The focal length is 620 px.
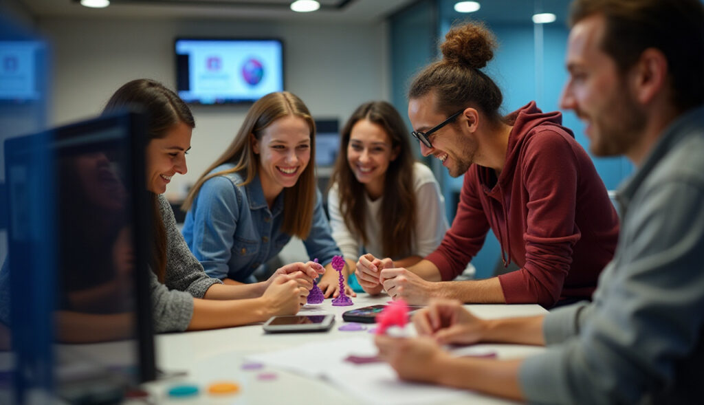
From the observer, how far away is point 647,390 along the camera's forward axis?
0.87m

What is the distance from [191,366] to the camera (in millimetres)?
1199

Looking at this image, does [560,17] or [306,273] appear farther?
[560,17]

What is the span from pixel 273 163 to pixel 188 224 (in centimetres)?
43

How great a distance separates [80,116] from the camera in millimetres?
5711

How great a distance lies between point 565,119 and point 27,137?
3462mm

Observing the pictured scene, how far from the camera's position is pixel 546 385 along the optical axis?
901mm

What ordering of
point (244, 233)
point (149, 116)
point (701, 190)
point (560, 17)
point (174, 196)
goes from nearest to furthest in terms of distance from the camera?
point (701, 190), point (149, 116), point (244, 233), point (560, 17), point (174, 196)

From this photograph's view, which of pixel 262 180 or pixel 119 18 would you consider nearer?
pixel 262 180

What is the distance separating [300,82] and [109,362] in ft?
17.2

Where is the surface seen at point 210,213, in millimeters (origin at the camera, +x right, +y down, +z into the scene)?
(-518, 40, 2287)

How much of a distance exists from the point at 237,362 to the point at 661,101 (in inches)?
34.7

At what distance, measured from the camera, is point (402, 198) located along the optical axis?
3.00 meters

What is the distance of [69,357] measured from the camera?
101 centimetres

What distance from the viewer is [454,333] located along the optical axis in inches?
47.6

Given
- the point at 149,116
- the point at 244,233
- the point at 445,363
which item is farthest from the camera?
the point at 244,233

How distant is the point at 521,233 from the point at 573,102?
945 millimetres

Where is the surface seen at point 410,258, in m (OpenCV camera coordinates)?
(0.27, 0.25, 2.85)

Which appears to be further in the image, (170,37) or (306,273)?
(170,37)

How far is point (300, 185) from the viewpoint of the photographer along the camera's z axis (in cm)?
259

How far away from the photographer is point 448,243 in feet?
7.44

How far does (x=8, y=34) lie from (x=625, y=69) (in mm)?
1007

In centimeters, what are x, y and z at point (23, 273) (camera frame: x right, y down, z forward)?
(-55, 12, 105)
